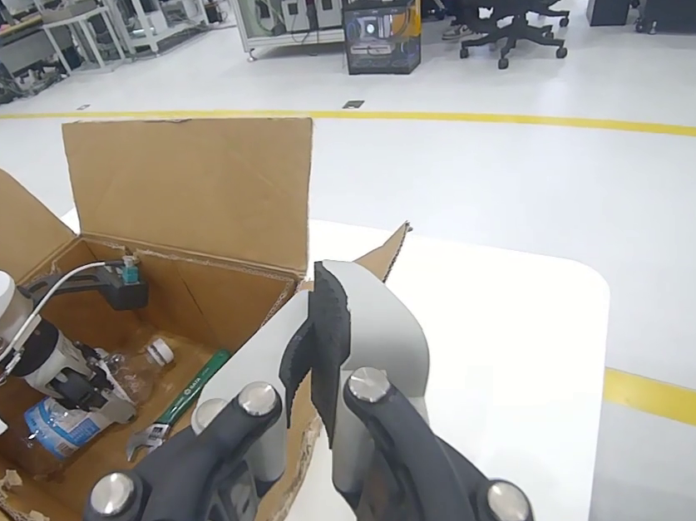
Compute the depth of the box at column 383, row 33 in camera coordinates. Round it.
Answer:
~254 centimetres
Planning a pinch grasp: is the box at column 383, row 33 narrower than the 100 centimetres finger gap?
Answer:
yes
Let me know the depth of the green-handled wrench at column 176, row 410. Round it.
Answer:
~44 centimetres
